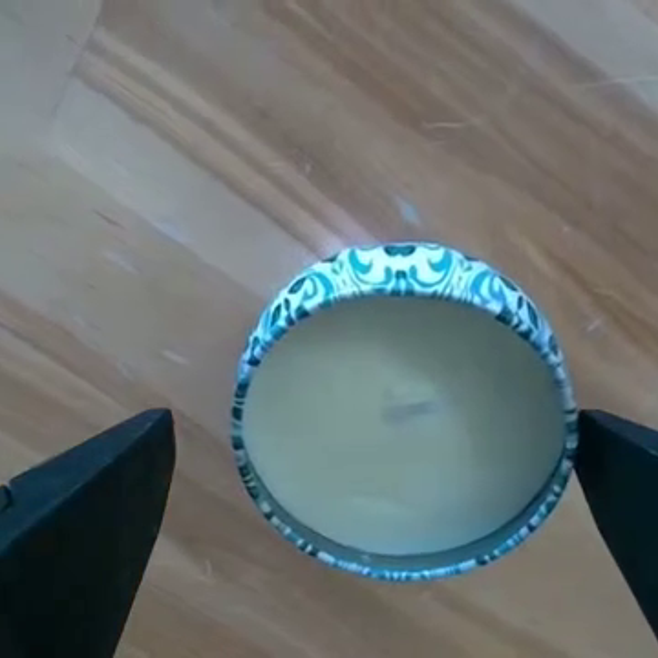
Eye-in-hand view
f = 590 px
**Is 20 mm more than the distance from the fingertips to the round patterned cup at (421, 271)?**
Nope.

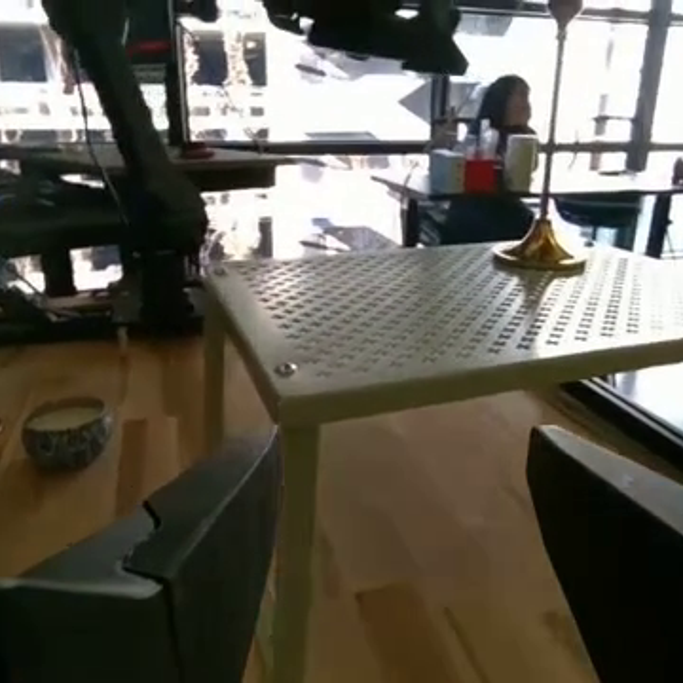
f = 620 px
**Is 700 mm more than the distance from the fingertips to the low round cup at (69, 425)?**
Yep.

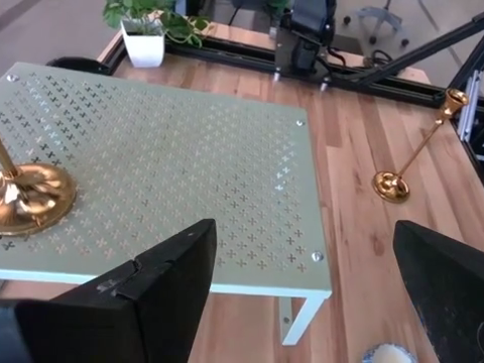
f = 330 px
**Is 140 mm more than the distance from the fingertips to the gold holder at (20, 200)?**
Nope.

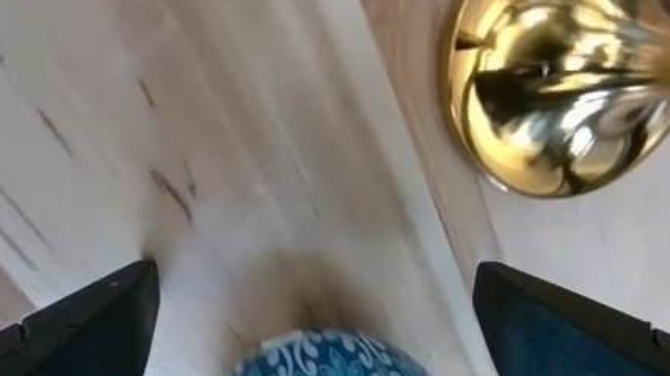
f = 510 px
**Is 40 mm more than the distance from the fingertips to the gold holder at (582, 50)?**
Nope.

